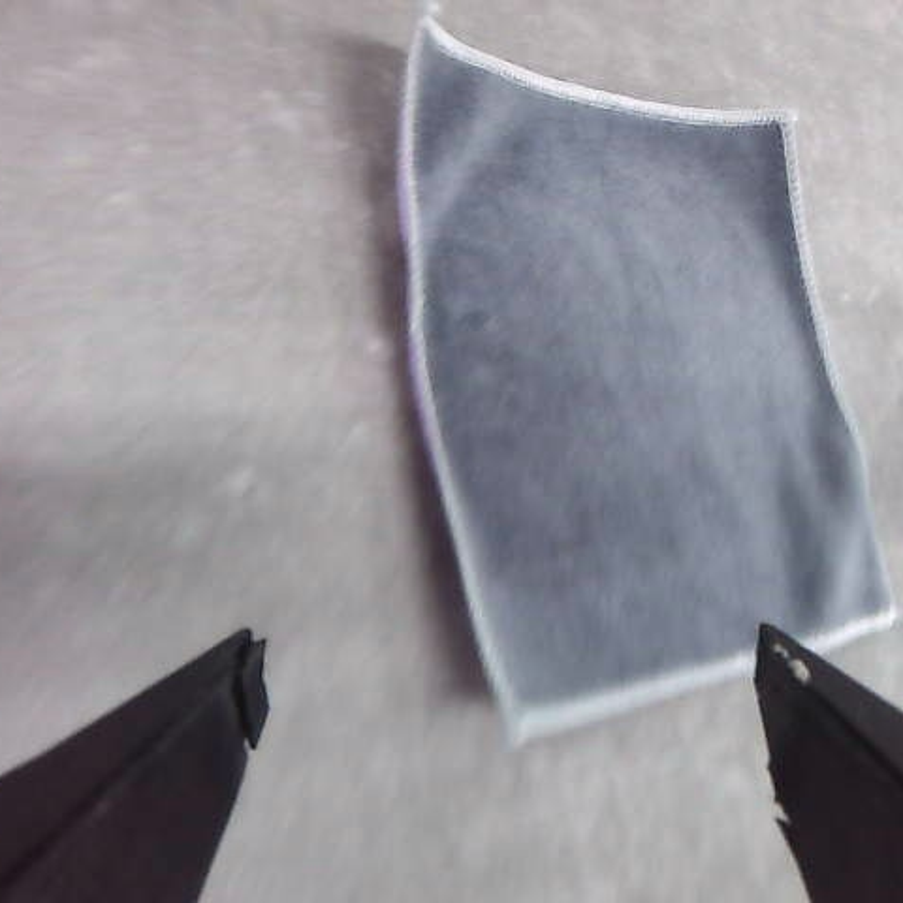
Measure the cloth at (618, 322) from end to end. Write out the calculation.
True size: about 26.2 cm
Opposite edges: (570, 86), (693, 685)
Size in pixels = sqrt((693 - 570)^2 + (685 - 86)^2) = 611 px
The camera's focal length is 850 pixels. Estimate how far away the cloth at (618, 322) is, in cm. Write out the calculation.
Depth = focal length * true size / size in pixels = 850 * 26.2 / 611 = 36.4 cm
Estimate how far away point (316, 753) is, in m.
0.247
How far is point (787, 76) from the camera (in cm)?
48.1
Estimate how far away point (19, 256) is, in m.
0.246
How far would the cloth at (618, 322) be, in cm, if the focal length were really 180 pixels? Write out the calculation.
Depth = focal length * true size / size in pixels = 180 * 26.2 / 611 = 7.7 cm
